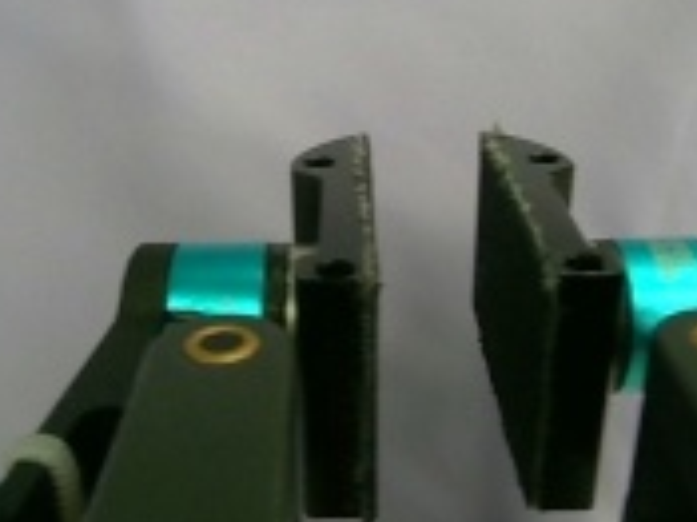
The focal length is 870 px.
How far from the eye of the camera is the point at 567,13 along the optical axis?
148mm

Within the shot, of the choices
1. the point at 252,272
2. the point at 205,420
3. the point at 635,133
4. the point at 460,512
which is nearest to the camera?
the point at 205,420

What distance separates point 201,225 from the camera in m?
0.13

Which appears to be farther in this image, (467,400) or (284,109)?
(284,109)

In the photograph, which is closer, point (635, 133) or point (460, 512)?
point (460, 512)

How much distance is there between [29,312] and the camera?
0.12 m

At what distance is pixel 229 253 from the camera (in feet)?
0.29

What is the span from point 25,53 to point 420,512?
97mm

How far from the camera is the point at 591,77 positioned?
14.2 centimetres

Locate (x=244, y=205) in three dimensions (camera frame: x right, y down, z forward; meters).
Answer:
(-0.016, -0.008, 0.131)

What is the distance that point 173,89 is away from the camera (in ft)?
0.46

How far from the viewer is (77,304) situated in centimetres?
12.4

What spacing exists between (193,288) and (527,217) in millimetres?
35

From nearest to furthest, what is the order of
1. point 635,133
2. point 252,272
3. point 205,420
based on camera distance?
point 205,420
point 252,272
point 635,133

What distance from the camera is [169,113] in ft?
0.45

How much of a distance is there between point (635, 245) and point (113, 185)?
3.15 inches

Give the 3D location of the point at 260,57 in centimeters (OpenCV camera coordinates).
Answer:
(-1.5, -3.4, 14.3)

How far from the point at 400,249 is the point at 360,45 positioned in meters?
0.04

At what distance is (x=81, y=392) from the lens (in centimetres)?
7.5

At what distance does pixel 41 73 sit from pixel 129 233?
3.4cm

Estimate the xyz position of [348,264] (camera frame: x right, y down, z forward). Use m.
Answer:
(0.000, 0.000, 0.083)

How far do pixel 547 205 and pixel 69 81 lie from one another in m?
0.09
